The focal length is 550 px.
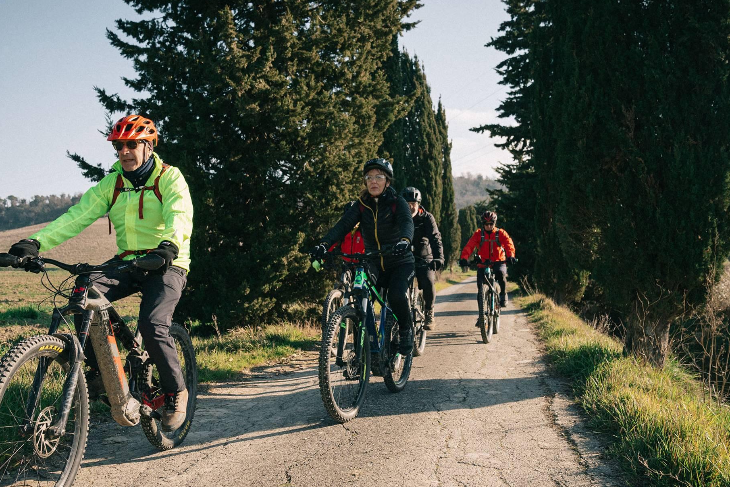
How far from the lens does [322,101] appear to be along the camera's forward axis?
987cm

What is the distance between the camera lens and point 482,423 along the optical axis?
4.57 metres

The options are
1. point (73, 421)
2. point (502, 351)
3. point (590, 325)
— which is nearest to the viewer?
point (73, 421)

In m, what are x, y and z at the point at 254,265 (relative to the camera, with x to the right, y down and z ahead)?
(-1.94, 0.39, 9.59)

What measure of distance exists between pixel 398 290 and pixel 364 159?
5869 mm

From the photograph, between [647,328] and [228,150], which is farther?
[228,150]

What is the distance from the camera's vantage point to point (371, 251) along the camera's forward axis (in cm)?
571

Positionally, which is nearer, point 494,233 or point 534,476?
point 534,476

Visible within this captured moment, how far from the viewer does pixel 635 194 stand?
692 centimetres

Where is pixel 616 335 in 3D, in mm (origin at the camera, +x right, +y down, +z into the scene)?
(5733, 2110, 12483)

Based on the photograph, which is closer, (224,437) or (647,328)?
(224,437)

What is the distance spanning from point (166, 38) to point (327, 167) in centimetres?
365

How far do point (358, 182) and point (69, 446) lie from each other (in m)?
7.62

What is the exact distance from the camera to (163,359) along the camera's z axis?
357cm

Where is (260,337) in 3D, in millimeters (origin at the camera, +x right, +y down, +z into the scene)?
(-1661, 1489, 8605)

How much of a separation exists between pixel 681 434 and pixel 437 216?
30280mm

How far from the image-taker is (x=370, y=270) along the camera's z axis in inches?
213

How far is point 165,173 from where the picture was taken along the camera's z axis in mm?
3709

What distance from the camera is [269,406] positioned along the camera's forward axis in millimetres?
5156

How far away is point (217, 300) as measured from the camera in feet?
31.1

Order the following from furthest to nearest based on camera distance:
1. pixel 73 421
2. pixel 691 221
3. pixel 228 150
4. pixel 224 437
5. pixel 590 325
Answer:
pixel 590 325
pixel 228 150
pixel 691 221
pixel 224 437
pixel 73 421

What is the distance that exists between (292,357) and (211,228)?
2.97m

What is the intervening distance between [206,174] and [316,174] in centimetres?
192
